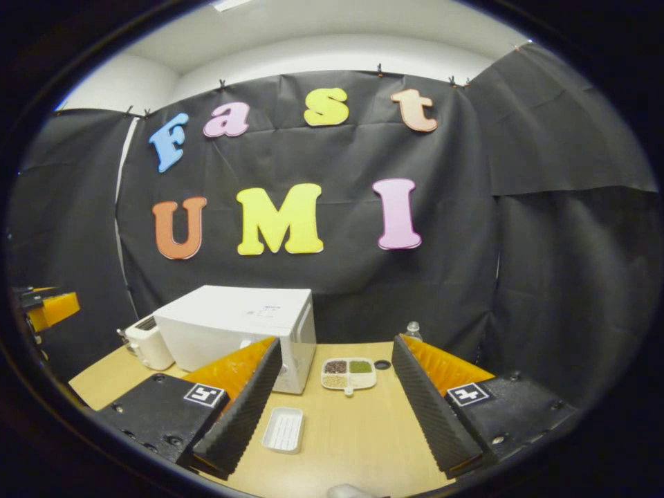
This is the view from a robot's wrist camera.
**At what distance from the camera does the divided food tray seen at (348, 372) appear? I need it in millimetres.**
589 millimetres

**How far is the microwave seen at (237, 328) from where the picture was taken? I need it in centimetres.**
44.1 centimetres

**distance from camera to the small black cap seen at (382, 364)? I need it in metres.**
0.628 metres

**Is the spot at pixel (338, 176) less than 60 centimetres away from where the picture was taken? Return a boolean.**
false

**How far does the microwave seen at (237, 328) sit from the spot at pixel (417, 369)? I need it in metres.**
0.453 metres

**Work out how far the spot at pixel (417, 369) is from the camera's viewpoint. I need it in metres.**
0.095 metres

